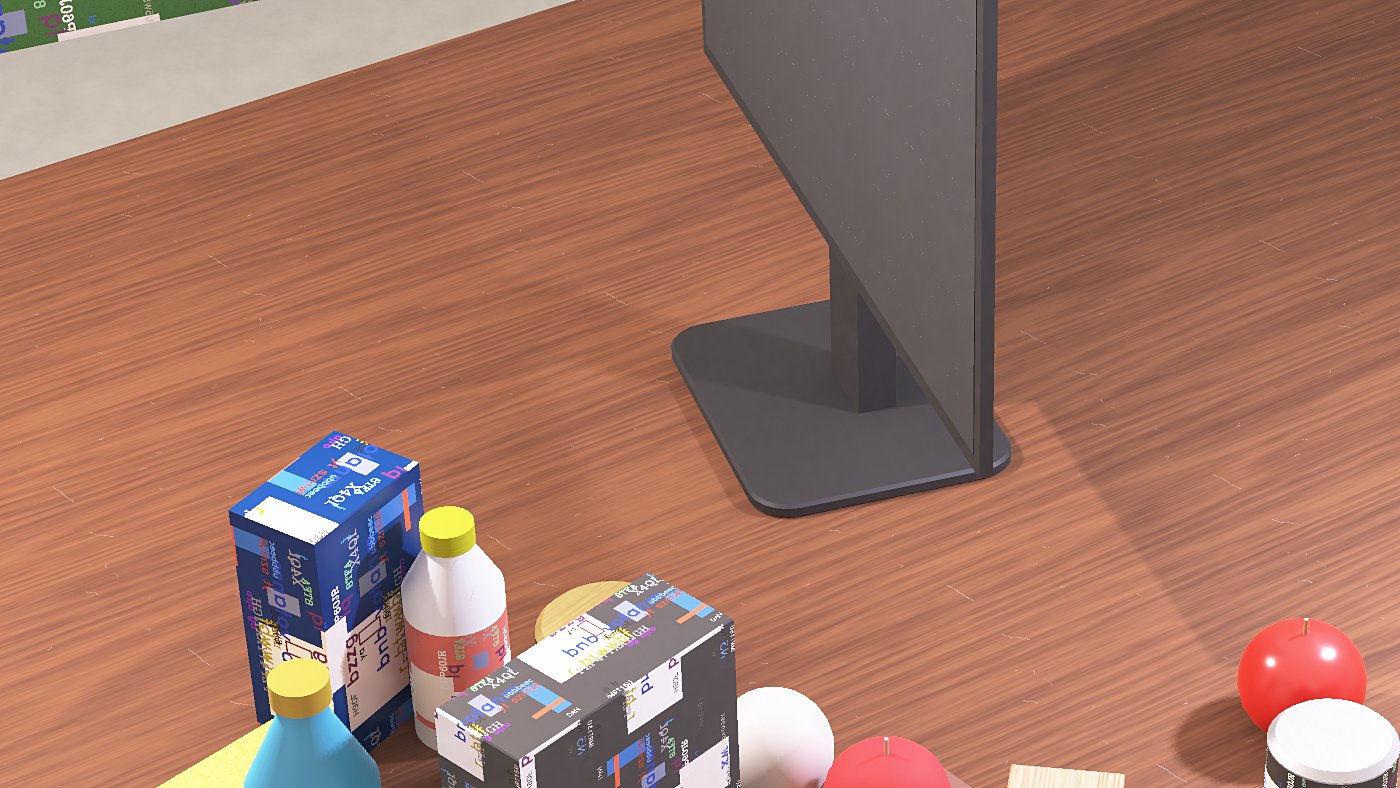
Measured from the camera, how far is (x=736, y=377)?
2252mm

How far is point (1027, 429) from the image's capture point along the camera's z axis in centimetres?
220.8

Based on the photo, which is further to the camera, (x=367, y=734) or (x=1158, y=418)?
(x=1158, y=418)

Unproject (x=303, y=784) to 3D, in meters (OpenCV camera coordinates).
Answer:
(-0.190, 0.187, 1.681)

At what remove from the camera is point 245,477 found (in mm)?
2196

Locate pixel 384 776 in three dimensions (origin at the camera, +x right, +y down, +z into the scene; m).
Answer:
(-0.175, 0.213, 1.947)

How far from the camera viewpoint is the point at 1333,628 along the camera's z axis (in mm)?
1928

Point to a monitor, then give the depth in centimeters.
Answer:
(899, 253), 202.0 centimeters

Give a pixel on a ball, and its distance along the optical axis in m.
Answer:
[782,740], 1.870 m

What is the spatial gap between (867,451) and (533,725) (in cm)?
56.8

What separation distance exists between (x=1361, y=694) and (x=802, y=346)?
0.507 meters

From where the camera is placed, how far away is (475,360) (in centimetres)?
229.9

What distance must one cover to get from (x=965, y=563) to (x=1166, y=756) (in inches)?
8.27

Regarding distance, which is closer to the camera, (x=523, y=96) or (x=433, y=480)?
(x=433, y=480)

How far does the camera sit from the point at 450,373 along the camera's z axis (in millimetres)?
2287

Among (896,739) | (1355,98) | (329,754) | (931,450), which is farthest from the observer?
(1355,98)

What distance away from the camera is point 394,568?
1930 mm

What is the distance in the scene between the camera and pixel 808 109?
2.153 metres

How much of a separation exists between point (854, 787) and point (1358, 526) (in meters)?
0.435
